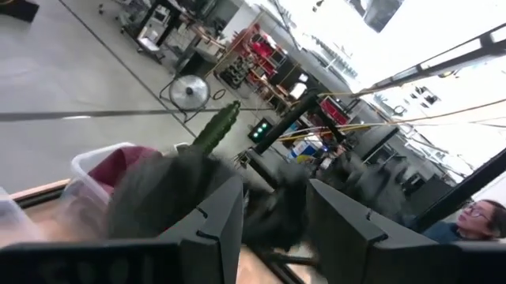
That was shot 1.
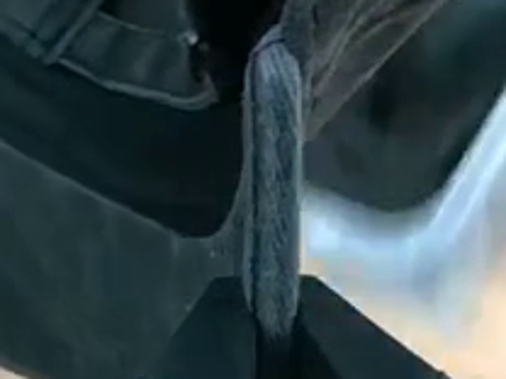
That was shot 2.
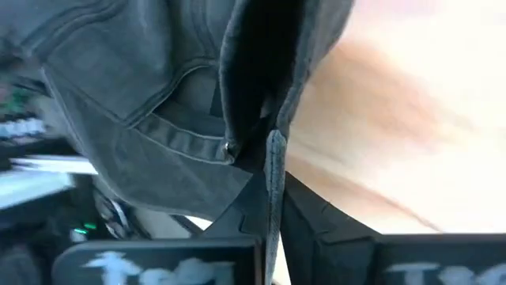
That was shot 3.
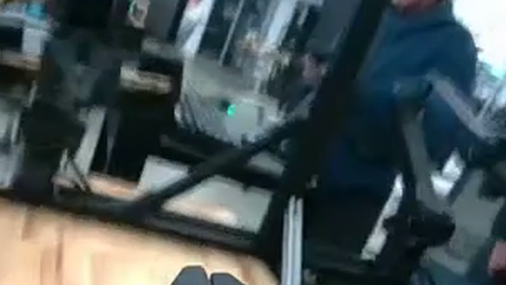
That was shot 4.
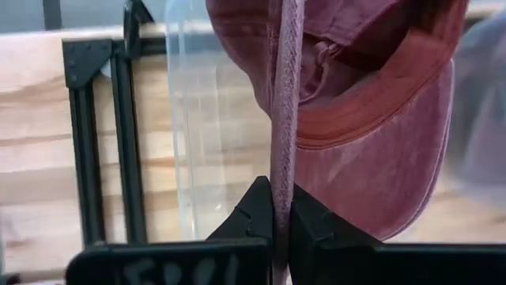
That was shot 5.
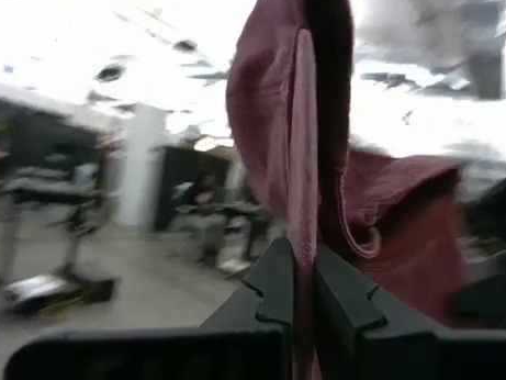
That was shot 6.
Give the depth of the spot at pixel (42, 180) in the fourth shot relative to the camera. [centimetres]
~69.9 cm
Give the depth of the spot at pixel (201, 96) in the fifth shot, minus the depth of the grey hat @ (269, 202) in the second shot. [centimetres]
26.1 cm
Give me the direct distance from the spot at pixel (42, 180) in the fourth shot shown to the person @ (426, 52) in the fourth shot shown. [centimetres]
~103.6 cm
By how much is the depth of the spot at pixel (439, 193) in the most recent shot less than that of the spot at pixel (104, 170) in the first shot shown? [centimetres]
33.8 cm
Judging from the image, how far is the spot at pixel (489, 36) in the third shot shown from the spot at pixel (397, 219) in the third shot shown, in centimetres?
~11.1 cm
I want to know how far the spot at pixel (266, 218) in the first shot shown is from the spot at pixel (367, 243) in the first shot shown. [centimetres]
~28.2 cm
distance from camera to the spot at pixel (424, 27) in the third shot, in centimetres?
~13.1 cm
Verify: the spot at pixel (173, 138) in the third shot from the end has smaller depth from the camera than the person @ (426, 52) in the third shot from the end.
yes
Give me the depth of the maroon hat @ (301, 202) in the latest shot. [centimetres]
~10.3 cm
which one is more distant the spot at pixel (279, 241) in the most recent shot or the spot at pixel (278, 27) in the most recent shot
the spot at pixel (278, 27) in the most recent shot
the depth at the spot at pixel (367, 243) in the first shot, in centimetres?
~6.0 cm
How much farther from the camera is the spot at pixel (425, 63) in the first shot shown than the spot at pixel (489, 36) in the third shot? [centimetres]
212.0 cm
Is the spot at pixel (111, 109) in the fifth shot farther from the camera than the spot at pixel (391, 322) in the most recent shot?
yes
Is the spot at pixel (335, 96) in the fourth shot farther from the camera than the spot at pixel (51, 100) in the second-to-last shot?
yes
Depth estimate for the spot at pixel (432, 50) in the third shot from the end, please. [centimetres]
~141.9 cm
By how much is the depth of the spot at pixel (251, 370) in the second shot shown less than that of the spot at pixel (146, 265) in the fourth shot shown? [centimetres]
60.8 cm
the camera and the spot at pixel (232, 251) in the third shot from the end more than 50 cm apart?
yes
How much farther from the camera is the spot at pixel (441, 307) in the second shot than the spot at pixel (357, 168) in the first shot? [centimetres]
6.8 cm
